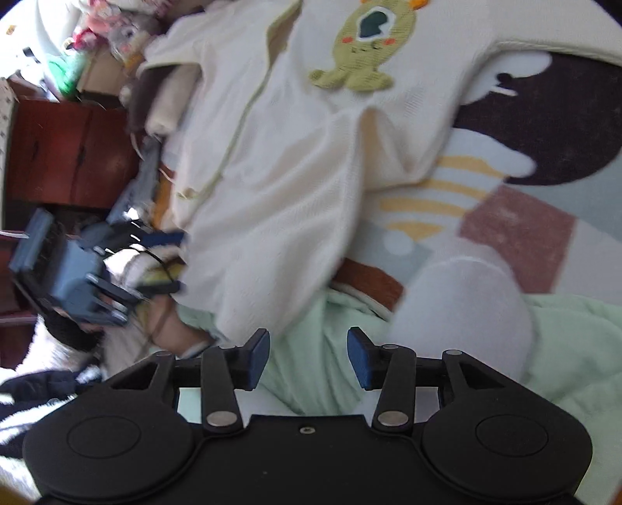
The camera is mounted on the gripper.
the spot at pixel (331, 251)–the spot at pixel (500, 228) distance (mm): 119
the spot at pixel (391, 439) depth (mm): 50
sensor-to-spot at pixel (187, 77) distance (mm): 546
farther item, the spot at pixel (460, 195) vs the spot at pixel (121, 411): spot at pixel (460, 195)
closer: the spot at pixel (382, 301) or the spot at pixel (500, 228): spot at pixel (500, 228)
